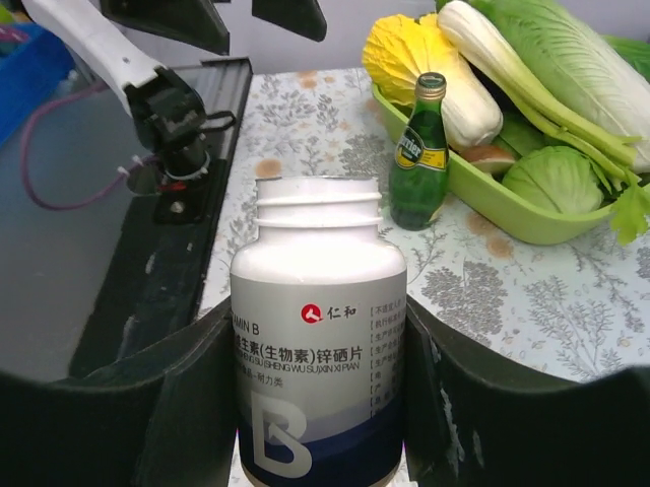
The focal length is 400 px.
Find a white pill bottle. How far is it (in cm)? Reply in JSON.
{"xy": [319, 284], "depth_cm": 9.2}
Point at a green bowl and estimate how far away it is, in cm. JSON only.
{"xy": [526, 222], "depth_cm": 42.1}
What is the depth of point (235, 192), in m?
0.559
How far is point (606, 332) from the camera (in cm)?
39.6
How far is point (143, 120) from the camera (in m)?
0.471
